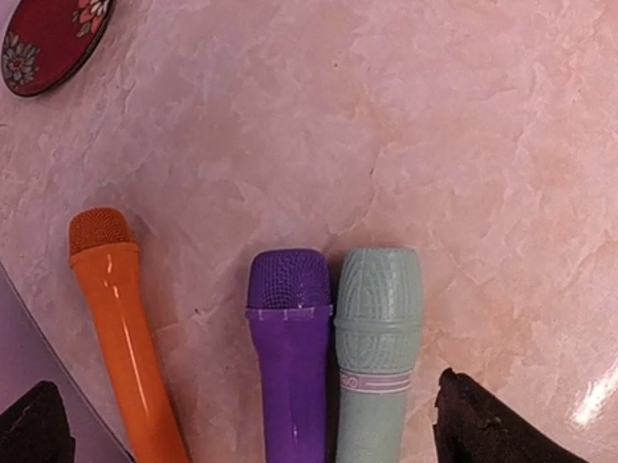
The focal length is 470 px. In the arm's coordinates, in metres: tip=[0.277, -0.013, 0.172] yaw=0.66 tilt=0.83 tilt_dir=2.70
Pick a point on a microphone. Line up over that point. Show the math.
Microphone: pixel (379, 300)
Where the gripper would land: (374, 345)
Offset right in the picture ≈ 0.004 m
Offset up in the picture ≈ 0.021 m
Picture right, in the arm's axes = (cos(yaw), sin(yaw)) = (cos(0.66), sin(0.66)) = (0.790, 0.613)
Picture up, in the arm's axes = (-sin(yaw), cos(yaw)) = (-0.613, 0.790)
Move = offset right × picture right + offset up × picture up = 0.004 × (0.790, 0.613) + 0.021 × (-0.613, 0.790) = (-0.010, 0.019) m
Goal = tip + move = (0.277, -0.013) + (-0.010, 0.019) = (0.267, 0.006) m
Distance to move = √((-0.010)² + 0.019²) = 0.021 m
Already lined up (within 0.02 m)? 0.021 ≥ 0.02, so no
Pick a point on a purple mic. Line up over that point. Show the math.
Purple mic: pixel (291, 308)
Where the gripper would land: (374, 345)
Offset right in the picture ≈ -0.039 m
Offset up in the picture ≈ 0.020 m
Picture right, in the arm's axes = (cos(yaw), sin(yaw)) = (cos(0.66), sin(0.66)) = (0.790, 0.613)
Picture up, in the arm's axes = (-sin(yaw), cos(yaw)) = (-0.613, 0.790)
Move = offset right × picture right + offset up × picture up = -0.039 × (0.790, 0.613) + 0.020 × (-0.613, 0.790) = (-0.043, -0.008) m
Goal = tip + move = (0.277, -0.013) + (-0.043, -0.008) = (0.234, -0.021) m
Distance to move = √((-0.043)² + (-0.008)²) = 0.044 m
Already lined up (within 0.02 m)? 0.044 ≥ 0.02, so no
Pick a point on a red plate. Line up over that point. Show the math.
Red plate: pixel (61, 19)
Where the gripper would land: (374, 345)
Offset right in the picture ≈ -0.273 m
Offset up in the picture ≈ 0.286 m
Picture right, in the arm's axes = (cos(yaw), sin(yaw)) = (cos(0.66), sin(0.66)) = (0.790, 0.613)
Picture up, in the arm's axes = (-sin(yaw), cos(yaw)) = (-0.613, 0.790)
Move = offset right × picture right + offset up × picture up = -0.273 × (0.790, 0.613) + 0.286 × (-0.613, 0.790) = (-0.391, 0.059) m
Goal = tip + move = (0.277, -0.013) + (-0.391, 0.059) = (-0.114, 0.046) m
Distance to move = √((-0.391)² + 0.059²) = 0.395 m
Already lined up (within 0.02 m)? 0.395 ≥ 0.02, so no
